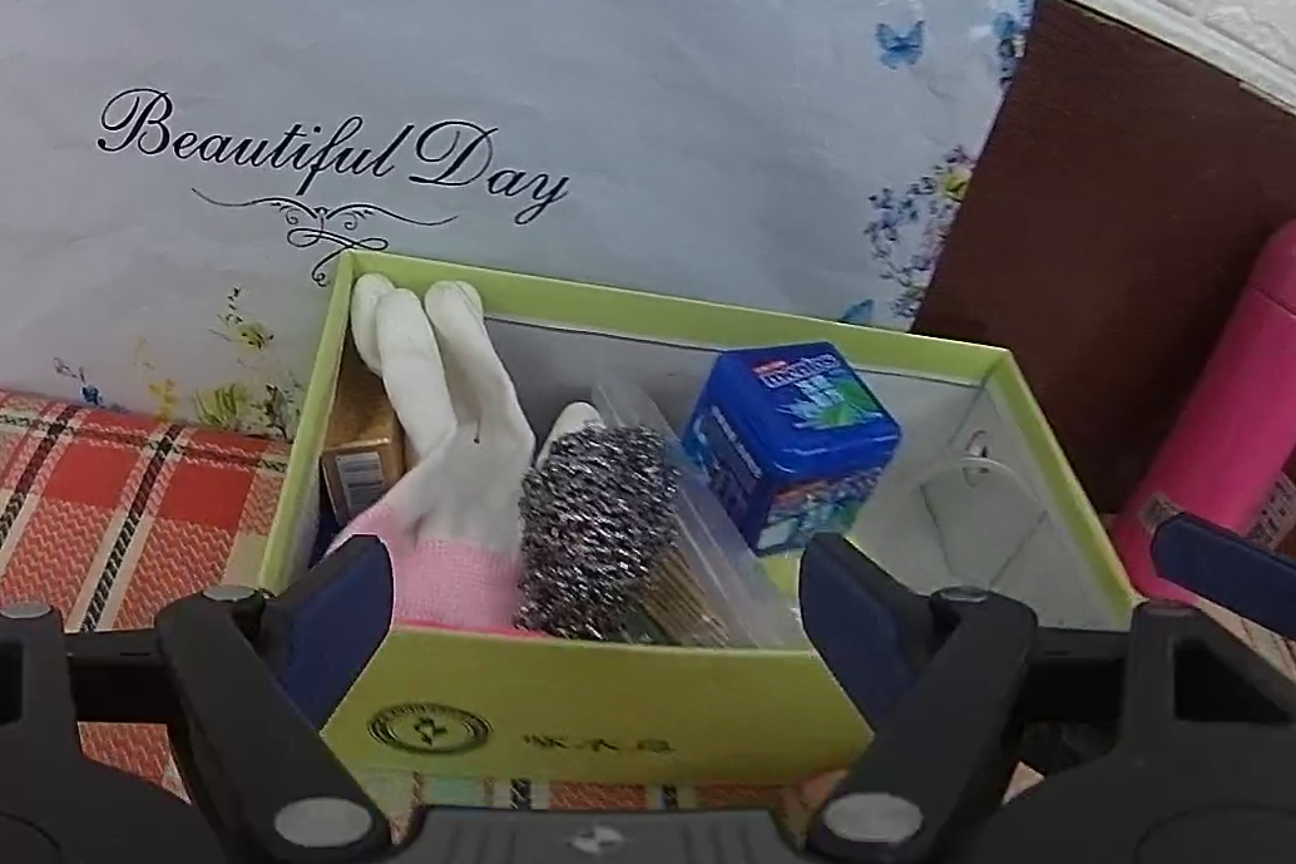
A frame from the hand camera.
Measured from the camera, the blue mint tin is 29.3 cm away.
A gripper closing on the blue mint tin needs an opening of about 6.4 cm.
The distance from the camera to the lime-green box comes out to 37.6 cm.
